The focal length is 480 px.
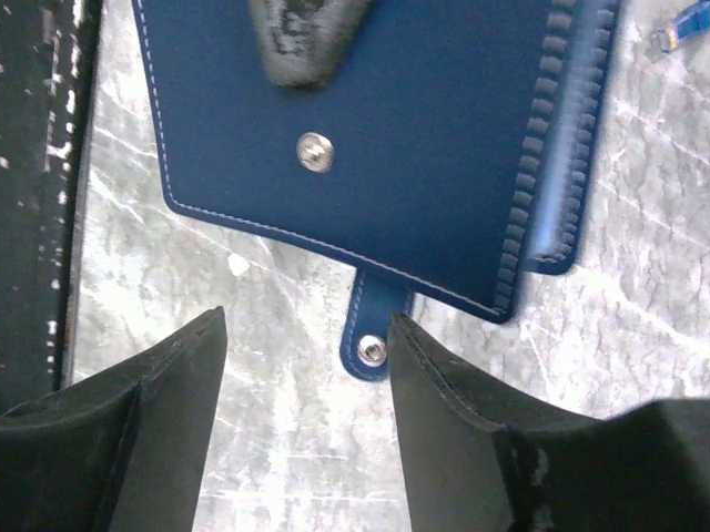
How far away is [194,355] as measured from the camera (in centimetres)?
11.1

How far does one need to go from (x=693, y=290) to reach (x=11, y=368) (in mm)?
334

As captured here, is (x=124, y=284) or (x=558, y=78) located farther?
(x=124, y=284)

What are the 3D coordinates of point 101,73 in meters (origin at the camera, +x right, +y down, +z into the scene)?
(-0.113, -0.086, 0.205)

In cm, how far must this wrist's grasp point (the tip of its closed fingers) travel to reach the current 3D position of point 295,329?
8.4

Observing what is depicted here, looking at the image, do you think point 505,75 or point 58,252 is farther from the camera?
point 58,252

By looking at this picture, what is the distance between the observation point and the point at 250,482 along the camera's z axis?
239mm

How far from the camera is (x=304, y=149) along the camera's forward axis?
10.6cm

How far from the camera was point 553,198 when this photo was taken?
0.094 meters

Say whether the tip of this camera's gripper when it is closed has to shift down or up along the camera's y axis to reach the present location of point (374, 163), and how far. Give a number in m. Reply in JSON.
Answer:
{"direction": "up", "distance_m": 0.039}

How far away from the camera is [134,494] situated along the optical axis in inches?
3.03

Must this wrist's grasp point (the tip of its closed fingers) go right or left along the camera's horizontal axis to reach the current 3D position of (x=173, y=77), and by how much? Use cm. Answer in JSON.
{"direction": "left", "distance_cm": 3.0}

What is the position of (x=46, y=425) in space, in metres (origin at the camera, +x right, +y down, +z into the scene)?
(-0.040, 0.021, 0.059)

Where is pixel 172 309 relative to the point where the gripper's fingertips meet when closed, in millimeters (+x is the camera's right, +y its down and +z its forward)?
(-71, 3, 74)

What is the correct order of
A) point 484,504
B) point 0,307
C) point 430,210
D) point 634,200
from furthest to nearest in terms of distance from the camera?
point 634,200
point 0,307
point 430,210
point 484,504

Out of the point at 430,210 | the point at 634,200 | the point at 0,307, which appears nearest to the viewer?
the point at 430,210

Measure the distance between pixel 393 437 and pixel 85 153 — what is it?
19.9cm

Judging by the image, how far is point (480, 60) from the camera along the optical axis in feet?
0.263

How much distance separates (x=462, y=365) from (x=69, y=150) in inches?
7.81

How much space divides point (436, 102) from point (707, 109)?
21.6cm

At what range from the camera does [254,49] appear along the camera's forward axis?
10.4 cm

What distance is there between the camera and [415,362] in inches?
4.15

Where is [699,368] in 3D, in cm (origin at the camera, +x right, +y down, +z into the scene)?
(17.4, 5.2, 25.5)

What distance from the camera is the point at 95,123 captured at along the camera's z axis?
0.208 m

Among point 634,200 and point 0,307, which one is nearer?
point 0,307

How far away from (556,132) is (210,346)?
95 mm

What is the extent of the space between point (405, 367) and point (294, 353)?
0.122 metres
